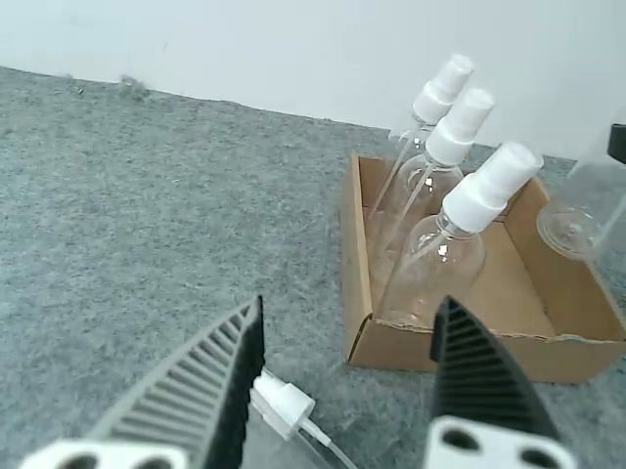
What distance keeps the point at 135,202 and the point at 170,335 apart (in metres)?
0.138

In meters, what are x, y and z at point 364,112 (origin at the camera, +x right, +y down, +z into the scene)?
(0.067, -0.158, 0.554)

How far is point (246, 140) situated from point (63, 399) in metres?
0.293

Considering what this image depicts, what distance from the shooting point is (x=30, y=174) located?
390 mm

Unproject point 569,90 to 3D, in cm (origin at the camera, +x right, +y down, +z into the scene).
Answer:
(29.9, -17.1, 51.1)

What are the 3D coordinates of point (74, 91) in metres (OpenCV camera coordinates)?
(-0.259, -0.161, 0.484)

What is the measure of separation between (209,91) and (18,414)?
0.405 metres

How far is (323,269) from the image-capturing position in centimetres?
35.7

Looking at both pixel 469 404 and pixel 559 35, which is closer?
pixel 469 404

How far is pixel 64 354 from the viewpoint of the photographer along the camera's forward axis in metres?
0.285

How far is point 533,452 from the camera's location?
69mm

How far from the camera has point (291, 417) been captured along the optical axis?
0.245 meters

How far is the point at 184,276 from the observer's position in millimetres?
339

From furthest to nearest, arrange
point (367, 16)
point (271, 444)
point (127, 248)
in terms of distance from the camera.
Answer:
point (367, 16), point (127, 248), point (271, 444)

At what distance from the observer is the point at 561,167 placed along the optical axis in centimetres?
56.2

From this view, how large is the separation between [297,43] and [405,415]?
40.8cm

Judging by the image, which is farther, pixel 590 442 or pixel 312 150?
pixel 312 150

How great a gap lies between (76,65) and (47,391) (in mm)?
417

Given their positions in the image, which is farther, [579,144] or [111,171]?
[579,144]

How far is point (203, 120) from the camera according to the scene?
476 mm

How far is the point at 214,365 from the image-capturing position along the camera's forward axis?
0.095 metres

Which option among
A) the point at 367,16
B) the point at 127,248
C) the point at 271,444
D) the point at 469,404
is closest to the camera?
the point at 469,404

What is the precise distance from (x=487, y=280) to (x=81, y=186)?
14.19 inches
